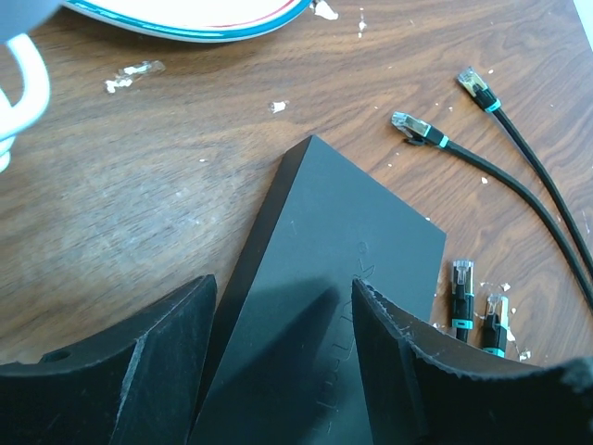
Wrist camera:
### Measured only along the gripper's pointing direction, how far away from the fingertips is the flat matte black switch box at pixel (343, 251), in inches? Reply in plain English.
In the pointing direction, the distance still to close between the jaws and the flat matte black switch box at pixel (343, 251) is 0.7 in.

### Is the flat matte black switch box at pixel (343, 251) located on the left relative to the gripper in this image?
no

